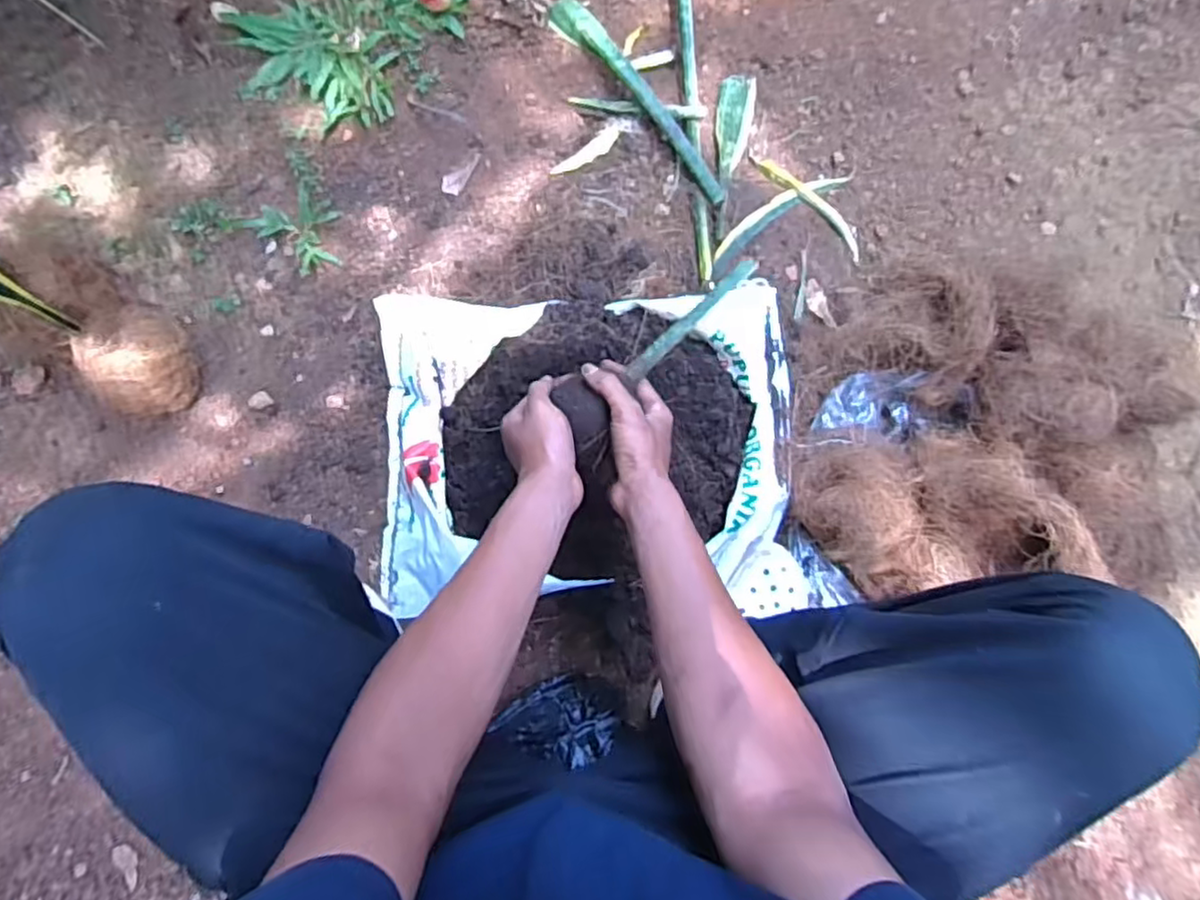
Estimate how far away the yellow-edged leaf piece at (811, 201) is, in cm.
82.7
